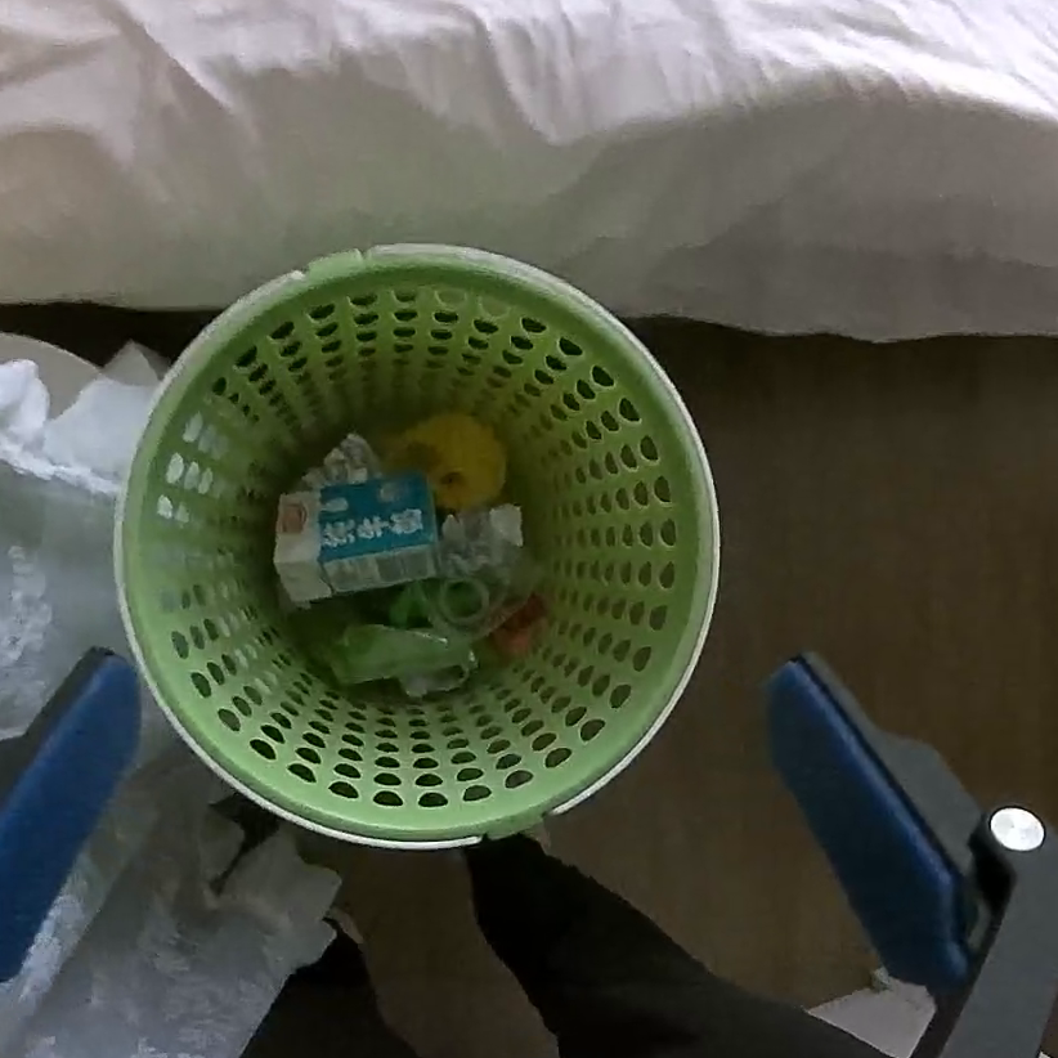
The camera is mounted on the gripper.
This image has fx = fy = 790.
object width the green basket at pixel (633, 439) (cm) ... 26.2
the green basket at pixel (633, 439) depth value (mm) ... 385
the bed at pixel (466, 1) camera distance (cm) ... 39.6
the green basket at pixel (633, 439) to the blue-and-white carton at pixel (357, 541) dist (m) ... 0.197
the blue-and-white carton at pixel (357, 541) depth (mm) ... 498
